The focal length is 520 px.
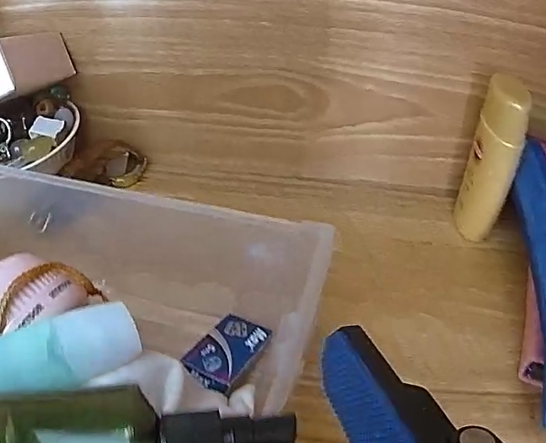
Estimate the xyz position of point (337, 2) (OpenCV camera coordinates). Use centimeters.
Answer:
(4.3, -12.6, 28.7)

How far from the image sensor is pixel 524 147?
297 mm

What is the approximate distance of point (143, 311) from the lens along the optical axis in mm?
272

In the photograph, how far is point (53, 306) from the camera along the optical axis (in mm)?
174

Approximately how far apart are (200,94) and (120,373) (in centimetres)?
21.8

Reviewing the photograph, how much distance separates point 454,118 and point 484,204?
0.201 ft

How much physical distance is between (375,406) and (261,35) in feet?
0.85

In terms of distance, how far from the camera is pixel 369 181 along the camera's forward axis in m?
0.36

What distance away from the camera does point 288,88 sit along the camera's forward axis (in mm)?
327

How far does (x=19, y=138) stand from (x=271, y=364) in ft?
0.67

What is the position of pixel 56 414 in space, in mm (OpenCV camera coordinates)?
(-52, 50, 117)

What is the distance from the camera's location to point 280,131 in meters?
0.35

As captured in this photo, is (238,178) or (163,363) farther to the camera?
(238,178)

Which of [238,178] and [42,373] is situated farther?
[238,178]

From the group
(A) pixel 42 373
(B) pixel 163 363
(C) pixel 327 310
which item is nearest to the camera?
(A) pixel 42 373

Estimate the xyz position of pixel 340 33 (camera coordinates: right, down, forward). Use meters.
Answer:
(0.045, -0.111, 0.300)

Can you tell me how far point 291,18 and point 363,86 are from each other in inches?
2.48

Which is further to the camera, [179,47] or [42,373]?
[179,47]

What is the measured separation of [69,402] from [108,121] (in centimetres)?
27.0

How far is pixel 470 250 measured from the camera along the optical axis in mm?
321

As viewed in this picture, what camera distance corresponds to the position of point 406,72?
31.1 centimetres

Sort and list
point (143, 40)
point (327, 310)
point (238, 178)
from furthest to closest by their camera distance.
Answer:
point (238, 178), point (143, 40), point (327, 310)

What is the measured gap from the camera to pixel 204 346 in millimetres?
240
